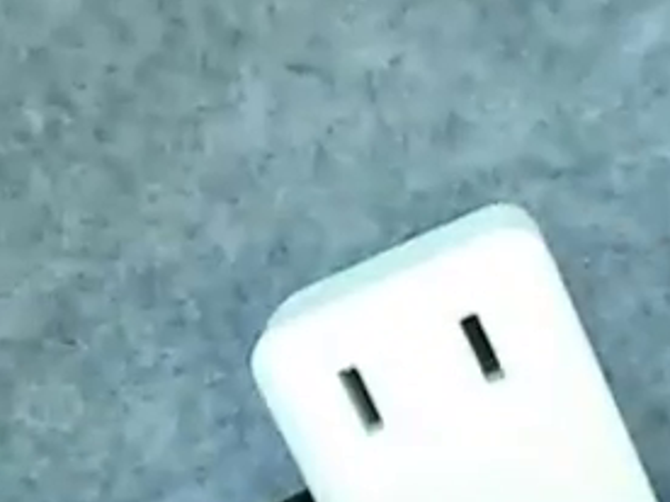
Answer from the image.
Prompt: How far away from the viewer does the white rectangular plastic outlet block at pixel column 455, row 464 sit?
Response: 9.9 cm

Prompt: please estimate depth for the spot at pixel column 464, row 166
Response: 11.3 cm

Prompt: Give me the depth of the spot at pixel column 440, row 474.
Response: 9.9 cm

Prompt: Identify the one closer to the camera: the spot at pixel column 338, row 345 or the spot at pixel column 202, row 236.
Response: The spot at pixel column 338, row 345

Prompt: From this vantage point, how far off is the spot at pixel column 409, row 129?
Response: 11.3 cm

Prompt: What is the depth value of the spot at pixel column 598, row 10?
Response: 10.9 cm

